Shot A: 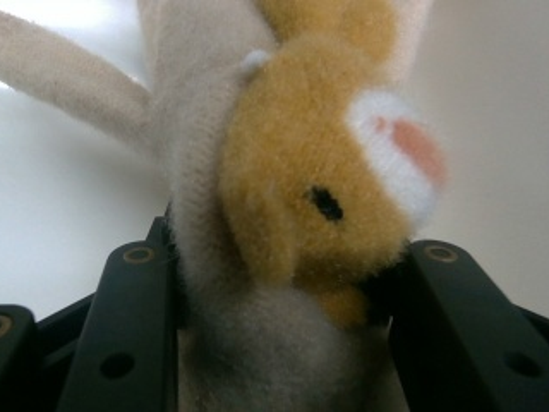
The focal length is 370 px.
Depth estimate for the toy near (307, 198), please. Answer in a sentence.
The camera is 7.1 centimeters from the toy near (307, 198).

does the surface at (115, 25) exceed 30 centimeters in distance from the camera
No.

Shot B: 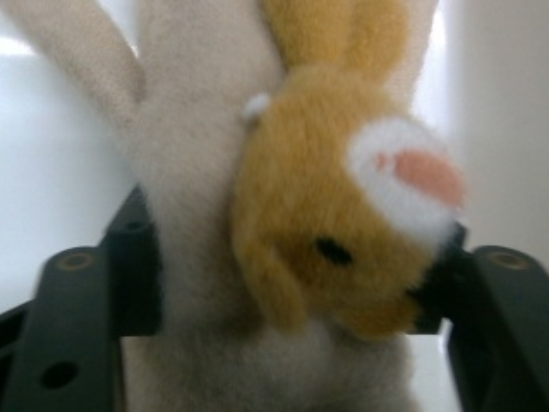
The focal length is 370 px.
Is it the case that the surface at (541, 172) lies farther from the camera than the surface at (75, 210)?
Yes.

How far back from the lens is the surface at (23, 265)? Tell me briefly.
Maybe 10.2 centimeters.

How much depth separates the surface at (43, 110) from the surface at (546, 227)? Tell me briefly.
Estimated 6.6 centimeters.

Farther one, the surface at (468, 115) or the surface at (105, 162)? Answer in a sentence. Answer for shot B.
It would be the surface at (468, 115).

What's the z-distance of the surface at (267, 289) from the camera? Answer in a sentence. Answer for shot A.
It's 7.3 centimeters away.

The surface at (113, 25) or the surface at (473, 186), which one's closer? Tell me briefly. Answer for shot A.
The surface at (113, 25), by the look of it.

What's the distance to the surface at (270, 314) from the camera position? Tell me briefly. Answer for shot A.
About 7.3 centimeters from the camera.

